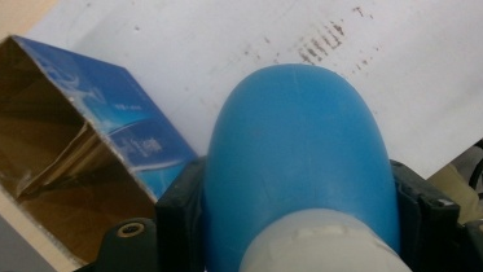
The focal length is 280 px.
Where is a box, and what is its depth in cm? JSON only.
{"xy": [91, 152], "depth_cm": 28.3}
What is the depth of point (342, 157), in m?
0.08
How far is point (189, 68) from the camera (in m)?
0.38
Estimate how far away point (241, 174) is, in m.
0.08
